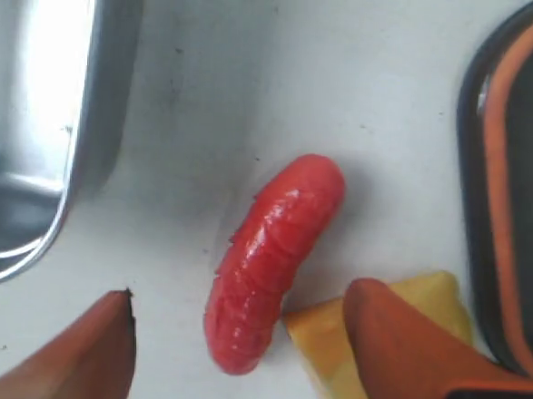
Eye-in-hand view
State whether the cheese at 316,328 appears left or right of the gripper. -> For the cheese at 316,328, it's right.
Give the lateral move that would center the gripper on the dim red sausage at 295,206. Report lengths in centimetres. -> 1.8 cm right, approximately.
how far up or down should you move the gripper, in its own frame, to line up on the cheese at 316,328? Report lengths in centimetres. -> The gripper should go 3.1 cm down.
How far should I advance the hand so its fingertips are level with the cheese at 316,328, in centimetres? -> Still 3.9 cm.
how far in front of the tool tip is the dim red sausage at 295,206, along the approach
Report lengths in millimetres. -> 43 mm along the approach axis.
